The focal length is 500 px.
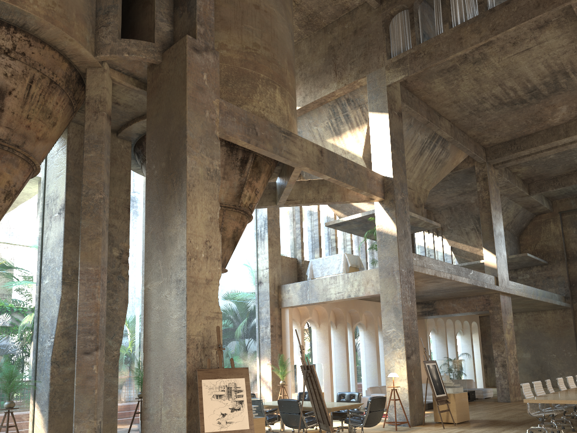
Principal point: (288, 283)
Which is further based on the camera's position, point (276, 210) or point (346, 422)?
point (276, 210)

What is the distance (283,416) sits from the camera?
984 centimetres

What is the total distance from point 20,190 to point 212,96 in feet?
11.3

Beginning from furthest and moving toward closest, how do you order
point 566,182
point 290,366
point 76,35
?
point 566,182 > point 290,366 > point 76,35

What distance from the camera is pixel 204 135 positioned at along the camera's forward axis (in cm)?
740

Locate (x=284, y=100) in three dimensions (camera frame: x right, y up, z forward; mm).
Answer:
(-90, 3882, 10517)

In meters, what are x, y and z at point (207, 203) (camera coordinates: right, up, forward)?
(-1.19, 1.18, 7.27)

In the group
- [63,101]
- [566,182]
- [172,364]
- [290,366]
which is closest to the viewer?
[172,364]

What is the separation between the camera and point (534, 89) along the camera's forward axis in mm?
14702

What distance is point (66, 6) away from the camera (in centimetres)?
716

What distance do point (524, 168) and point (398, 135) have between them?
34.0ft

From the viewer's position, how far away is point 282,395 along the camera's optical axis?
47.4 ft

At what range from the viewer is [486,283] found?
16.6 metres

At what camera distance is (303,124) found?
52.2ft

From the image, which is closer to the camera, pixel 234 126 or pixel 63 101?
pixel 63 101

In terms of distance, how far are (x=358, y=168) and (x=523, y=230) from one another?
1778cm

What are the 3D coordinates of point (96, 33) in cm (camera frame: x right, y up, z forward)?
(-300, 390, 772)

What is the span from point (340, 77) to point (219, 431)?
37.7 ft

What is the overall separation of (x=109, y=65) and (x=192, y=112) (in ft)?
6.48

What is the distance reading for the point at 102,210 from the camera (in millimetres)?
7573

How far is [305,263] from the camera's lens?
55.9 feet

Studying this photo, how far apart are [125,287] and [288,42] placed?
21.3 ft

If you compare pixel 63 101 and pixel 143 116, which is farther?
pixel 143 116
